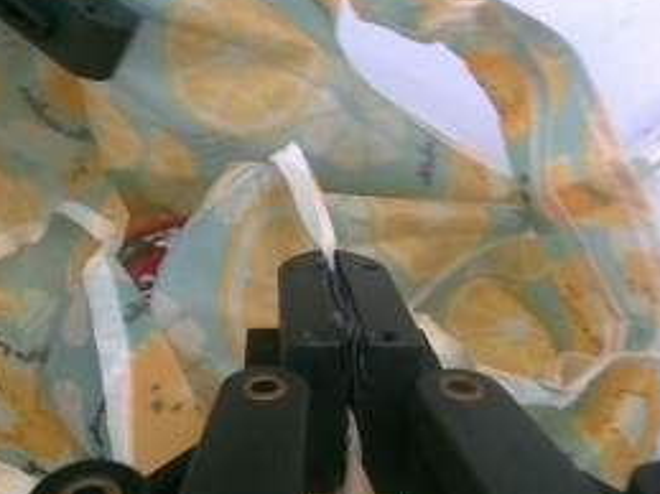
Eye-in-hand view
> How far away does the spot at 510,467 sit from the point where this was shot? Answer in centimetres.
5.7 centimetres or so.
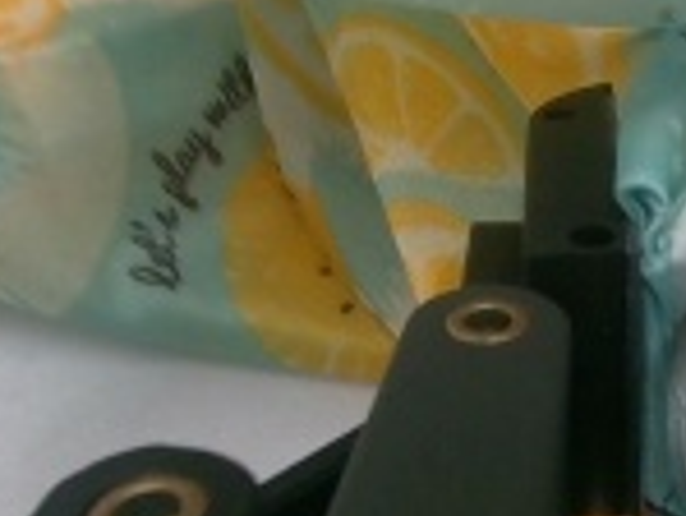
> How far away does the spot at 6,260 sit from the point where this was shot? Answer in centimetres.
13.4 centimetres or so.
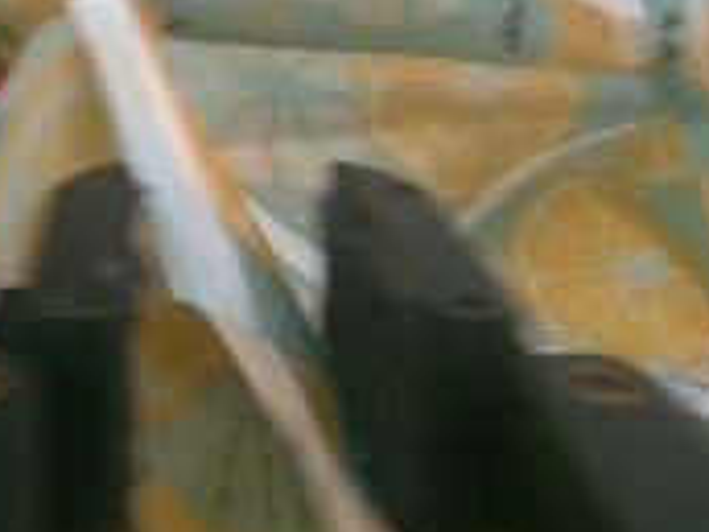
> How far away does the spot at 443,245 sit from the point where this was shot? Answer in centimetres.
8.8 centimetres or so.
